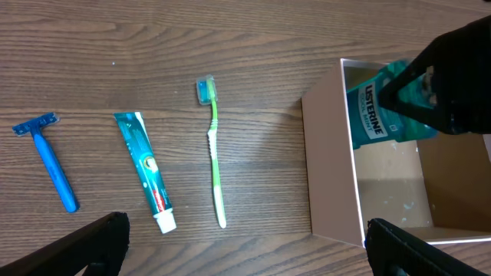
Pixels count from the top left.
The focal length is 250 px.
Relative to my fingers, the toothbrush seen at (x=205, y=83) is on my left.
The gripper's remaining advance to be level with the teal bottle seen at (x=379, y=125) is 152 mm.
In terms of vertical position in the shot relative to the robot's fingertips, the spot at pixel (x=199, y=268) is further down.
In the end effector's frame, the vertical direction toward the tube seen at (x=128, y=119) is down.
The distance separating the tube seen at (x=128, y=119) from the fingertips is 241 mm.
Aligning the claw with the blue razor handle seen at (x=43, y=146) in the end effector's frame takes 212 mm left and 49 mm down.
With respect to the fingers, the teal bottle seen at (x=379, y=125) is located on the right.
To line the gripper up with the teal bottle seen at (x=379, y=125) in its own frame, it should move 130 mm right and 22 mm down.
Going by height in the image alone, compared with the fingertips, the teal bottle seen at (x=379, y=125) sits higher.
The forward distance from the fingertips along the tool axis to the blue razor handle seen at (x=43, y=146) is 157 mm.
